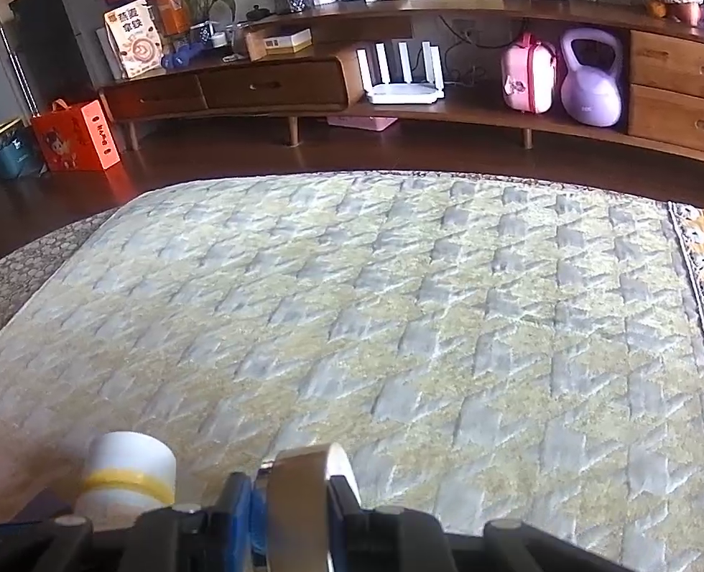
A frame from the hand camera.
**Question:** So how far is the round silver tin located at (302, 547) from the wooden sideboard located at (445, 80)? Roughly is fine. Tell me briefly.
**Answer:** Straight line: 1.76 m.

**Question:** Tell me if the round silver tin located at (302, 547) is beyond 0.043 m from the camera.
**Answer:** yes

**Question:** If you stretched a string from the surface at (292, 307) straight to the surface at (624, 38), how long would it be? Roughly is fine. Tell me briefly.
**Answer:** 1.29 m or so.

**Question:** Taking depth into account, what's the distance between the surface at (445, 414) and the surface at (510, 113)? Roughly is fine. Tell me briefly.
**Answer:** Somewhere around 1.38 m.

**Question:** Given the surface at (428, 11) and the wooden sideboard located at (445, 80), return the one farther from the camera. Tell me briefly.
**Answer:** The more distant is the wooden sideboard located at (445, 80).

